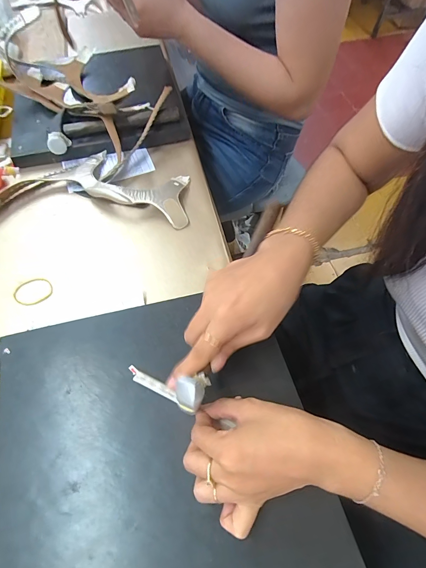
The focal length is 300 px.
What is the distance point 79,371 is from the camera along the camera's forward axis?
318mm

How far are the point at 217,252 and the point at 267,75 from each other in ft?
1.022

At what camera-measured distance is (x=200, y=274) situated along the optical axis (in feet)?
1.358

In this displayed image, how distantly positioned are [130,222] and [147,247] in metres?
0.058

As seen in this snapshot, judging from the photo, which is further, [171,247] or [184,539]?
[171,247]

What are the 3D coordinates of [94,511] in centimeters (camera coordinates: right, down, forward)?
(-10.5, 20.2, 24.9)

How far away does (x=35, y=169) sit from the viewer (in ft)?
1.709

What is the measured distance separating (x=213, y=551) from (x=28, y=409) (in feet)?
0.721

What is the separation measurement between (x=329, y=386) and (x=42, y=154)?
0.575m

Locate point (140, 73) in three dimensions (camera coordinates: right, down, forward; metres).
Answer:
(-0.149, -0.425, 0.664)

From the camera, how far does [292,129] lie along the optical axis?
2.220 feet

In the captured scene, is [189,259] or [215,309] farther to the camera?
[189,259]

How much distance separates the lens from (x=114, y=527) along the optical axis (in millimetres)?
242

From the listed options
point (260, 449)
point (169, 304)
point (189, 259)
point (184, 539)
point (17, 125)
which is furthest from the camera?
point (17, 125)

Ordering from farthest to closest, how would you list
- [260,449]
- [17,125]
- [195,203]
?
[17,125], [195,203], [260,449]

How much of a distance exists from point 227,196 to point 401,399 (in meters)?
0.517

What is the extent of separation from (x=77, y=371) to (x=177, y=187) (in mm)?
309

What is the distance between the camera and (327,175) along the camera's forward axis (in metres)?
0.351

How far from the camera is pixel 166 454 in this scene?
10.85 inches

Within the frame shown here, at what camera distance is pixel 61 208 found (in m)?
0.486

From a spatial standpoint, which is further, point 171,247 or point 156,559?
point 171,247

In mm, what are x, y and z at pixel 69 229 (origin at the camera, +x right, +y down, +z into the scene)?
(-218, -80, 466)

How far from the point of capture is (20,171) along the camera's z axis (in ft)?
1.646
